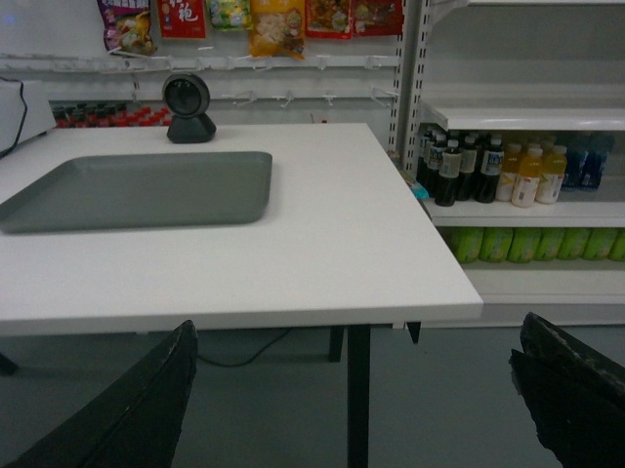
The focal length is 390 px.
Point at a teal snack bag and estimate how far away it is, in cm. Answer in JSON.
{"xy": [525, 238], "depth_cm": 140.3}
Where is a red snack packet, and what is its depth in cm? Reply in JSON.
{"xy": [376, 17], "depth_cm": 121.7}
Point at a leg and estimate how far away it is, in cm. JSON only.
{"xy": [354, 377], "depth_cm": 67.5}
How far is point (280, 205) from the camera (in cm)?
55.6
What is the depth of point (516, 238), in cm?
141.8
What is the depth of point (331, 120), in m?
1.417
